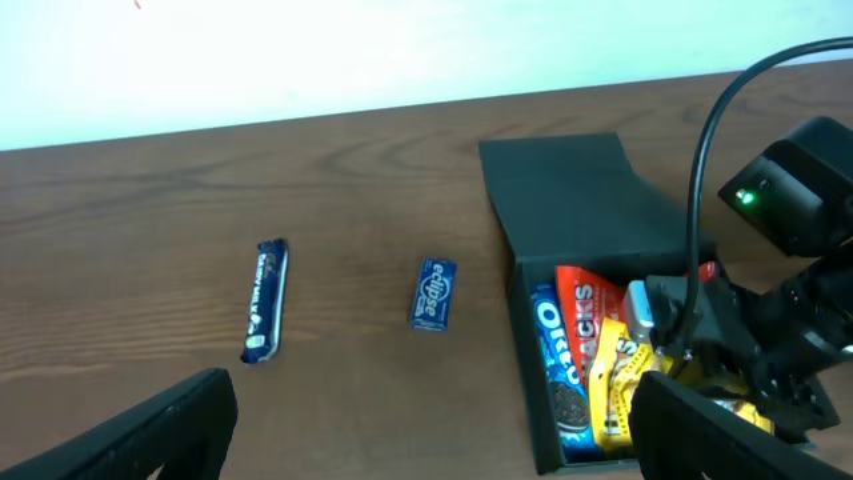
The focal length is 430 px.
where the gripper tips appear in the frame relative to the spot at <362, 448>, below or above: Above
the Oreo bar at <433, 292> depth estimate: 0.465m
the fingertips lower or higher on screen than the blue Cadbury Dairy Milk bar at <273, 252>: Lower
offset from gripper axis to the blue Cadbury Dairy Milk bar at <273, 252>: Left: 0.179m, down: 0.160m
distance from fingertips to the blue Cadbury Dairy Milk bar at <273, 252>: 0.440m
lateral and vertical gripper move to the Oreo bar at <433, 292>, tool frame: Right: 0.004m, down: 0.183m
